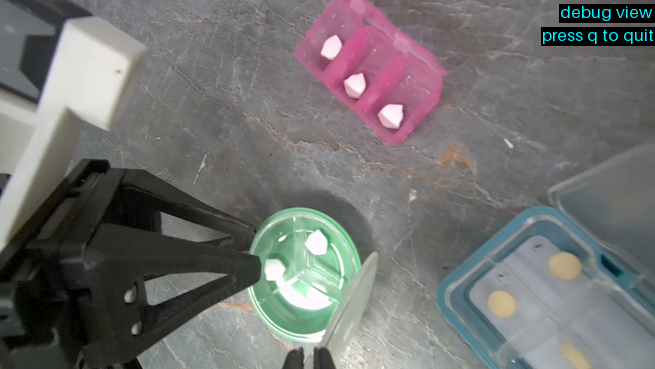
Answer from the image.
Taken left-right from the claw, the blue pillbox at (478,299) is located 85 millimetres right.
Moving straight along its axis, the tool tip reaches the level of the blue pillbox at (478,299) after 46 millimetres.
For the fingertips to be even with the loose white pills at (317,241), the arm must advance 82 millimetres.
